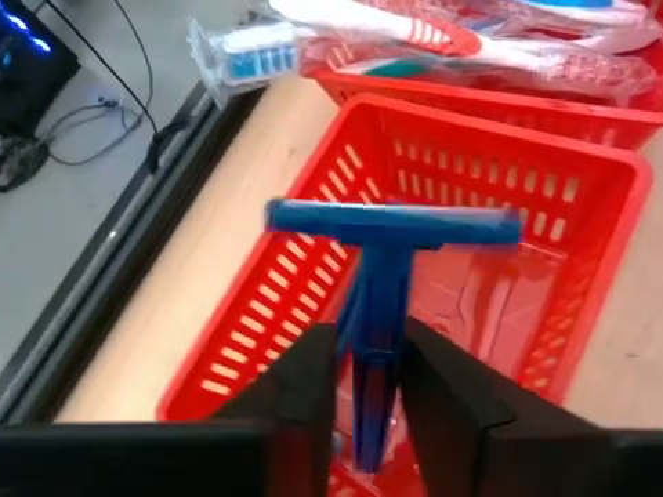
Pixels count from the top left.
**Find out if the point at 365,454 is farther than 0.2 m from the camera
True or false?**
False.

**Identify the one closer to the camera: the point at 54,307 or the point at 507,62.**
point at 507,62

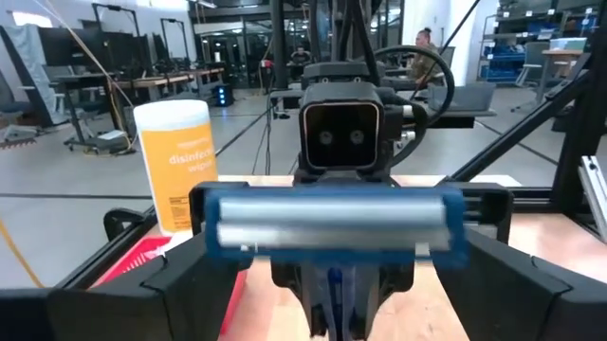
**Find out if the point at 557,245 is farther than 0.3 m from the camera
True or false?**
True.

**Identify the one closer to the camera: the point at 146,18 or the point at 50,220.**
point at 50,220

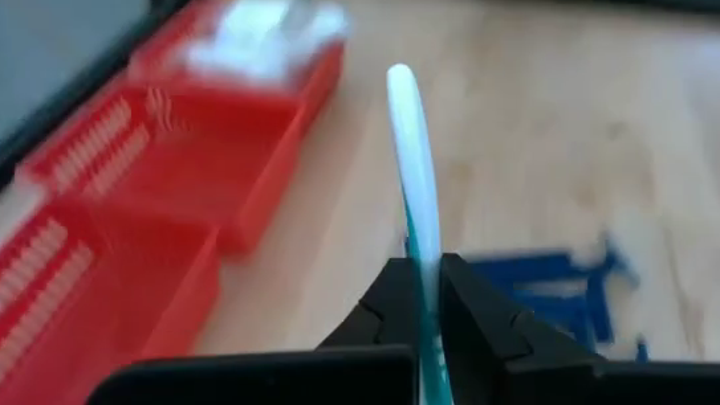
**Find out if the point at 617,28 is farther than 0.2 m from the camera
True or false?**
True.

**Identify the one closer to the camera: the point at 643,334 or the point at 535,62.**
point at 643,334

